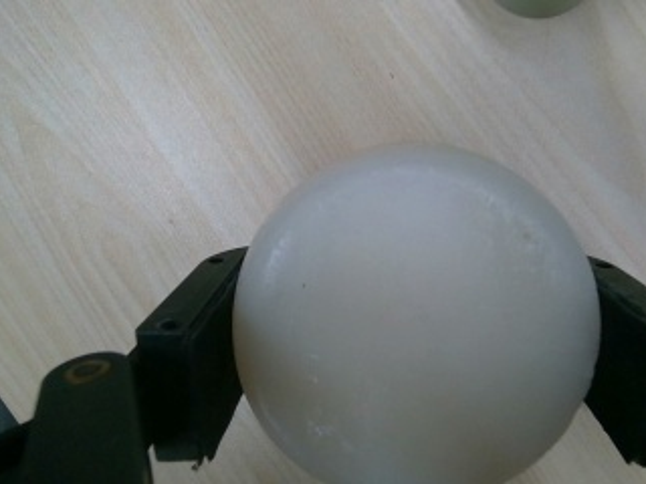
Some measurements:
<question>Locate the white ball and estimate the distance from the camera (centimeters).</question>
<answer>(414, 321), 7.1 centimetres</answer>
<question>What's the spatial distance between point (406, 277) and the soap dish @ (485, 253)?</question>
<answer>I don't see the soap dish anywhere in the frame.</answer>
